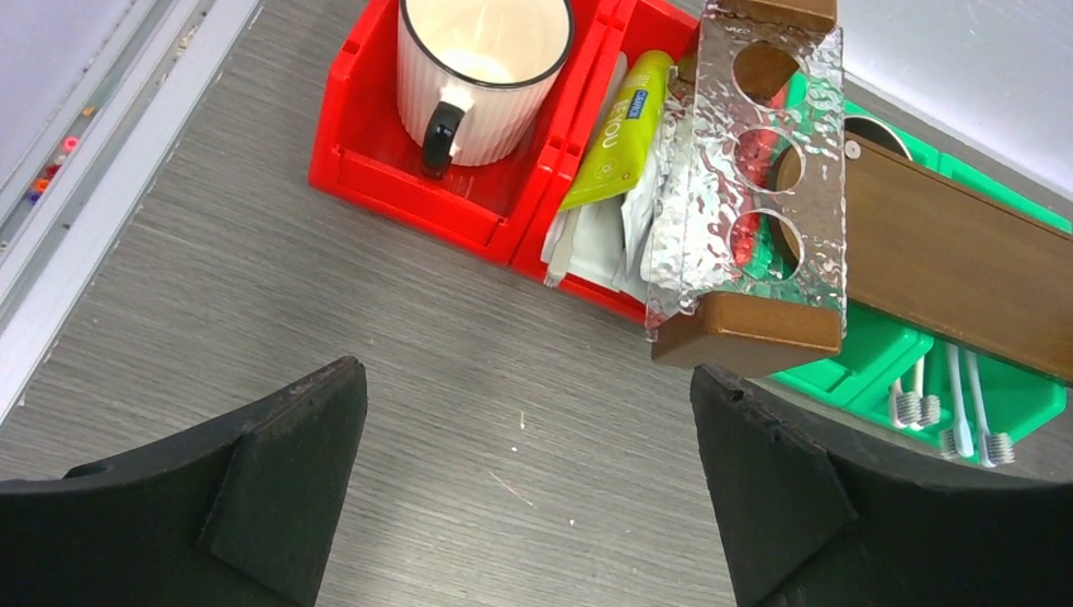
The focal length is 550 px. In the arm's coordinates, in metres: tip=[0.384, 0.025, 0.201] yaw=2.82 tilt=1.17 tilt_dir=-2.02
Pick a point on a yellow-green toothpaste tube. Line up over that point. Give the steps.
Yellow-green toothpaste tube: at (620, 127)
Where the gripper would land: (444, 421)
Gap right in the image ≈ 0.077 m
Gap up in the image ≈ 0.150 m
Image right, in the arm's axes = (cos(yaw), sin(yaw)) = (cos(2.82), sin(2.82)) = (-0.949, 0.316)
Image up, in the arm's axes = (-sin(yaw), cos(yaw)) = (-0.316, -0.949)
Move = gap right × image right + gap up × image up = 0.077 × (-0.949, 0.316) + 0.150 × (-0.316, -0.949) = (-0.120, -0.118) m
New position = tip + move = (0.384, 0.025) + (-0.120, -0.118) = (0.264, -0.093) m
Distance to move = √((-0.120)² + (-0.118)²) = 0.168 m
Lined up before the move (within 0.02 m)? 0.168 ≥ 0.02, so no
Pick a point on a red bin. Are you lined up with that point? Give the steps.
Red bin: at (432, 204)
Where the gripper would land: (444, 421)
Gap right in the image ≈ -0.018 m
Gap up in the image ≈ 0.113 m
Image right, in the arm's axes = (cos(yaw), sin(yaw)) = (cos(2.82), sin(2.82)) = (-0.949, 0.316)
Image up, in the arm's axes = (-sin(yaw), cos(yaw)) = (-0.316, -0.949)
Move = gap right × image right + gap up × image up = -0.018 × (-0.949, 0.316) + 0.113 × (-0.316, -0.949) = (-0.019, -0.113) m
New position = tip + move = (0.384, 0.025) + (-0.019, -0.113) = (0.365, -0.088) m
Distance to move = √((-0.019)² + (-0.113)²) = 0.115 m
Lined up (within 0.02 m)? 0.115 ≥ 0.02, so no
